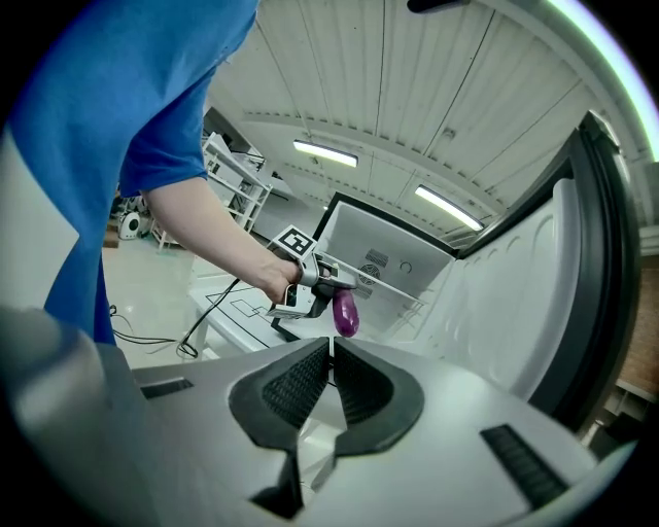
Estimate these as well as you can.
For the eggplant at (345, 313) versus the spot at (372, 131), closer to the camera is the eggplant at (345, 313).
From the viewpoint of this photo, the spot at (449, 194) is 2.04 meters away.
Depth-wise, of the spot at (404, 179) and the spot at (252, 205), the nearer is the spot at (404, 179).
